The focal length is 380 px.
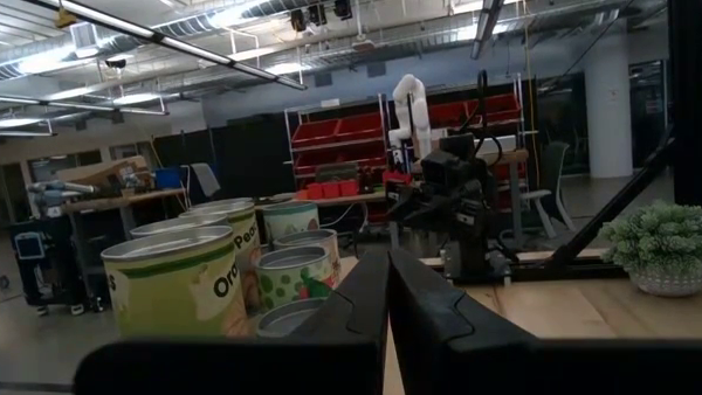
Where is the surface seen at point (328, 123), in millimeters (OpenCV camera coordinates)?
(-276, -910, 4678)

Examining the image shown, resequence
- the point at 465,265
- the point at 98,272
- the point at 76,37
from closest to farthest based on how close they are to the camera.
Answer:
the point at 465,265, the point at 98,272, the point at 76,37

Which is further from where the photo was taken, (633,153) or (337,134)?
(633,153)

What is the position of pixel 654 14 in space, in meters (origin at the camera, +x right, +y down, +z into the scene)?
(4.140, -2.494, 5.048)

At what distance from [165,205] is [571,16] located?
551.3 centimetres

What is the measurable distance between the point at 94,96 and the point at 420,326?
6.709 meters

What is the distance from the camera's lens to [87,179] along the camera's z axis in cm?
367.1

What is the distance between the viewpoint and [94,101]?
5.497 m

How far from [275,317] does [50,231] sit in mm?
4338

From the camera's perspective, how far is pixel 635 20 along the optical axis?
507.8cm

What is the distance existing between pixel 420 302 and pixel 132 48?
505.4 cm

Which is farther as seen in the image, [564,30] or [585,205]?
[564,30]

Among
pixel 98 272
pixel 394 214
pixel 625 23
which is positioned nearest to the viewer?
pixel 394 214

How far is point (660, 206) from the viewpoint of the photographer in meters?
0.580

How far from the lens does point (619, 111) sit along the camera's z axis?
513.6 cm

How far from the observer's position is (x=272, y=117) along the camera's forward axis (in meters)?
4.933

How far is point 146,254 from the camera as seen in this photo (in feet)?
0.556

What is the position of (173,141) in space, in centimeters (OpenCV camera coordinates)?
(-238.5, -74.7, 514.7)

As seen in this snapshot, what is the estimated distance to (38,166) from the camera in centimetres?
517.0

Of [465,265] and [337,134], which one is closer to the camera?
[465,265]

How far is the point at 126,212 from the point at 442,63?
440.5 centimetres

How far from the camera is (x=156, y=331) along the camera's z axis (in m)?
0.174

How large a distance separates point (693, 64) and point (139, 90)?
627.9 centimetres
